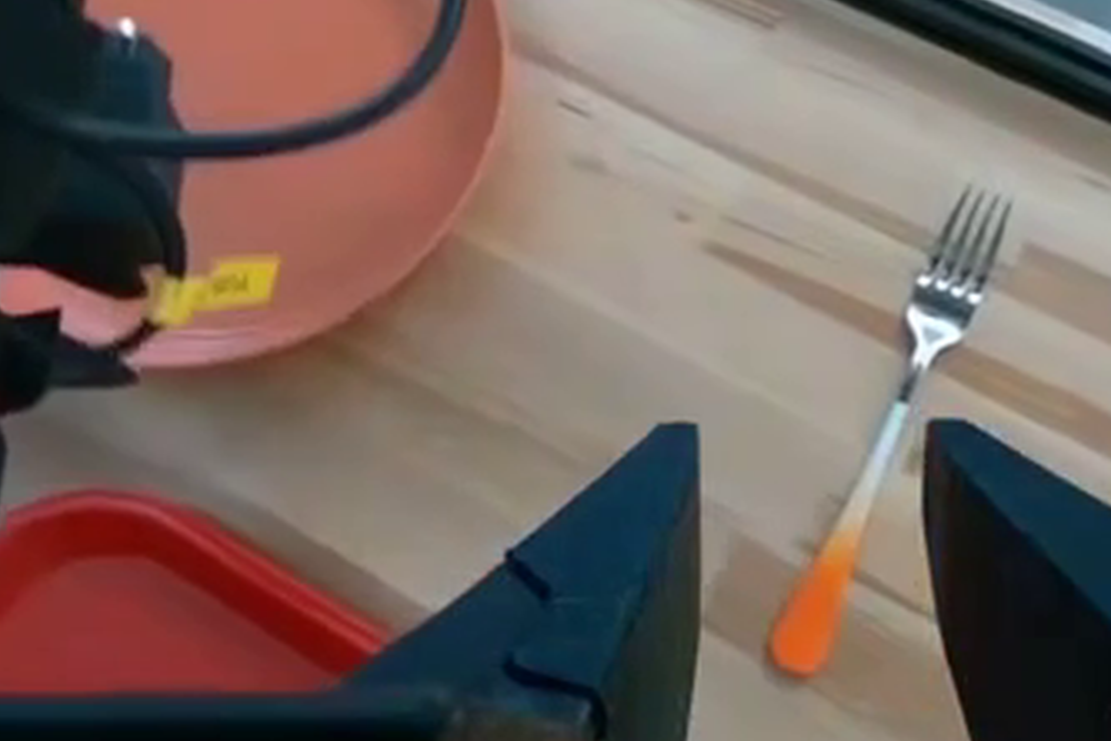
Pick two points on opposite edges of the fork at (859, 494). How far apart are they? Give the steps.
Actual size ≈ 21.6 cm
Endpoints: (784, 669), (989, 194)
Size in pixels = √((989 − 784)² + (669 − 194)²) = 517 px
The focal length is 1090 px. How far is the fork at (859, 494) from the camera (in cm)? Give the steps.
Depth = focal length × actual size ÷ size in pixels = 1090 × 21.6 ÷ 517 = 45.5 cm
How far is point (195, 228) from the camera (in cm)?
47.3
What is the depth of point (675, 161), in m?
0.48
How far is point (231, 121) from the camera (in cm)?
49.1
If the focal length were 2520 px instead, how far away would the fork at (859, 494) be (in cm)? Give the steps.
Depth = focal length × actual size ÷ size in pixels = 2520 × 21.6 ÷ 517 = 105.3 cm
